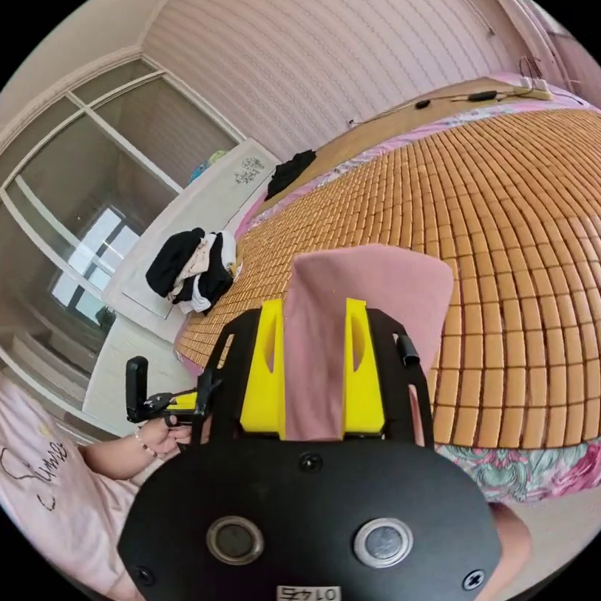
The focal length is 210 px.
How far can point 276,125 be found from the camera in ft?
5.029

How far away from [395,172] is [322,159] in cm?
94.1

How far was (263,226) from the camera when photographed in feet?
3.671

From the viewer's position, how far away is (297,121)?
146.2 cm

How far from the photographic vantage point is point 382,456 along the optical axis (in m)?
0.043

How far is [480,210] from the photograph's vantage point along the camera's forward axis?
25.4 cm

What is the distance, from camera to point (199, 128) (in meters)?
1.535

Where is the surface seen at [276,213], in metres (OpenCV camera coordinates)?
(-0.141, -0.491, 1.111)

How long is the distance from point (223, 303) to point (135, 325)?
929mm

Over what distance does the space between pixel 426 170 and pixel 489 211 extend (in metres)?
0.256

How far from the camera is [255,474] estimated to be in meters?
0.041

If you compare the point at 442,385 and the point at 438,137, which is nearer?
the point at 442,385

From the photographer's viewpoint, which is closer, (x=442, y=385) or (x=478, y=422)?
(x=478, y=422)

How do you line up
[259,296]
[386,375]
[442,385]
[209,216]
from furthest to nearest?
[209,216] → [259,296] → [442,385] → [386,375]

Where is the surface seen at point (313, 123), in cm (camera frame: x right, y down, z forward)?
(8.8, -156.7, 144.3)

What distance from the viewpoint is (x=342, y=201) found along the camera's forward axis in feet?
2.070

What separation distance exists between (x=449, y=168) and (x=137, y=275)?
165.7 cm

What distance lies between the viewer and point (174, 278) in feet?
2.558

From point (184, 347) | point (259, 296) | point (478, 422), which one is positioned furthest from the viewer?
point (184, 347)

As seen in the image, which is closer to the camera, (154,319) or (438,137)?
(438,137)

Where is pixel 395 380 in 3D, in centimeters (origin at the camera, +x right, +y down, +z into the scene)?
(3.6, 3.0, 7.0)

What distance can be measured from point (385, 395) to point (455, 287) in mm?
255

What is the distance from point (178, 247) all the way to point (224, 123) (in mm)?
1743
